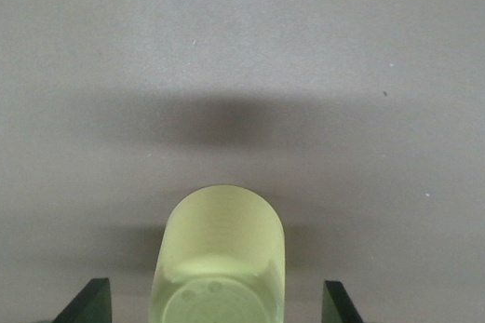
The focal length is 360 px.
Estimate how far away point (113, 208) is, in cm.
22.3
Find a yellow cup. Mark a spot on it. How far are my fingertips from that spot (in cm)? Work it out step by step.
Where the fingertips would meet: at (220, 289), depth ≈ 16.4 cm
Yellow cup: at (216, 311), depth ≈ 14.6 cm
Forward = object depth - fingertip depth = 14.6 - 16.4 = -1.8 cm
Right of the fingertips ≈ -0.1 cm
Down from the fingertips ≈ 0.2 cm
Straight-line distance = √(forward² + right² + down²) = √((-1.8)² + (-0.1)² + 0.2²) = 1.8 cm
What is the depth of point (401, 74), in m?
0.211
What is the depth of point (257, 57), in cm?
20.9
